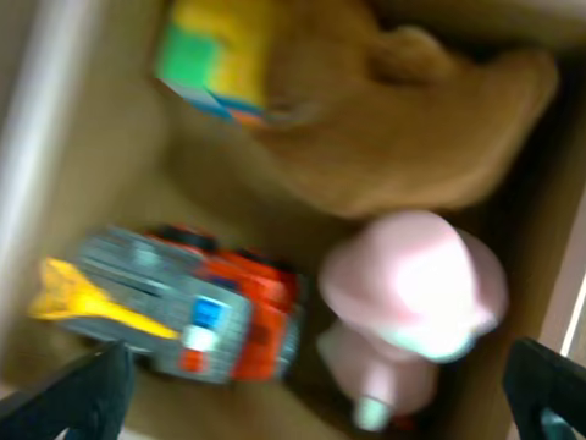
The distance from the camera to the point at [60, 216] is 0.166 metres.
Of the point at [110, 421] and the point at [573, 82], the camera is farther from the point at [573, 82].
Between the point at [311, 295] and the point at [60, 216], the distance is 0.126 metres.
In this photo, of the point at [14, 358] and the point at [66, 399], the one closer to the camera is the point at [66, 399].
